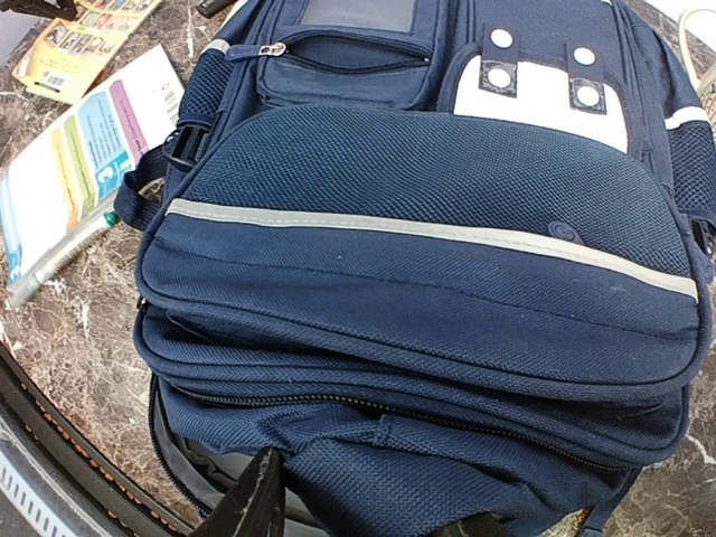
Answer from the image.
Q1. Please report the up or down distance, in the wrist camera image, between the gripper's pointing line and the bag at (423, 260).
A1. Up: 38 millimetres.

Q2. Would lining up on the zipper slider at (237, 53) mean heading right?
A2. No.

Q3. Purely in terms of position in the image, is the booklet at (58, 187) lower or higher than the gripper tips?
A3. Higher.

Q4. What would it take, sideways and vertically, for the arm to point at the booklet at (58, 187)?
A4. Left: 259 millimetres / up: 37 millimetres.

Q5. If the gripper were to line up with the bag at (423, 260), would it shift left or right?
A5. Right.

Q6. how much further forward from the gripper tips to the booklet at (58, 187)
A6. Around 211 millimetres.

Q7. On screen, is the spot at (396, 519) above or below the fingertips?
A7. Below.

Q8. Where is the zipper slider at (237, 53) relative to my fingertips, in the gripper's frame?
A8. Left: 77 millimetres / up: 123 millimetres / forward: 206 millimetres.

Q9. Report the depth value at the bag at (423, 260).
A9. Around 120 millimetres.

